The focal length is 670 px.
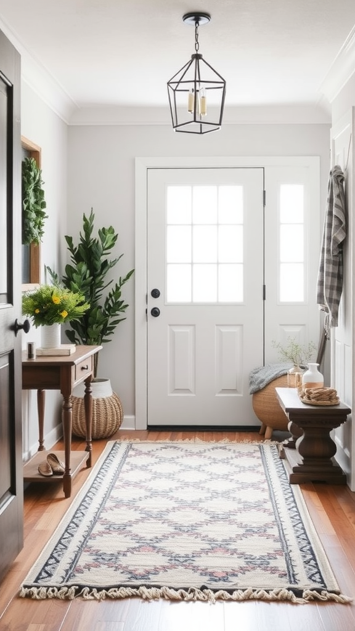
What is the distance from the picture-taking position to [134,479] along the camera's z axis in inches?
158

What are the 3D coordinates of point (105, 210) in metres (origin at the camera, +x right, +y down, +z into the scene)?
(-0.59, -0.85, 5.39)

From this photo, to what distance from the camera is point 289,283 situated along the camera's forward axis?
17.5ft

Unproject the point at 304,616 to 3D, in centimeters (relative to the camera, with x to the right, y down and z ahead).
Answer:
(44, 106, 234)

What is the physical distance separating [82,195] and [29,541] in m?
3.10

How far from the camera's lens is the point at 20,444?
286cm

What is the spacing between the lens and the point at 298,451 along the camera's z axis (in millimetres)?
4012

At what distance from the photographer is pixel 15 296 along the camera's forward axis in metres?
2.77

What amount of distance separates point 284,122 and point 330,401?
8.09ft

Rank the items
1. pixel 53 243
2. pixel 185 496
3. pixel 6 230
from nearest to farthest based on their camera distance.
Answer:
pixel 6 230, pixel 185 496, pixel 53 243

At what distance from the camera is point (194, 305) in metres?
5.36

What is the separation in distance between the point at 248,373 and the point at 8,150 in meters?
3.14

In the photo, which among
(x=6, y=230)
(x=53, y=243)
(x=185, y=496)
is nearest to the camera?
(x=6, y=230)

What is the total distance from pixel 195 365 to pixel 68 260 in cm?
133

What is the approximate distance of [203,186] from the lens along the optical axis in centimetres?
534

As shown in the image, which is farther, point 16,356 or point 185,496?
point 185,496

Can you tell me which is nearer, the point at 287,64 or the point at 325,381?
the point at 287,64

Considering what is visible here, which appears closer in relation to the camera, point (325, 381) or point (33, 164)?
point (33, 164)

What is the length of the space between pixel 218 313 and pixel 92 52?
2.25 metres

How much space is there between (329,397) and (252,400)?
4.10ft

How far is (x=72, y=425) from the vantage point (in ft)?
16.5

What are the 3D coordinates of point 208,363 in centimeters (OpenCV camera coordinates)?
(25, 39, 537)

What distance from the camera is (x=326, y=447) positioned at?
3.93 meters
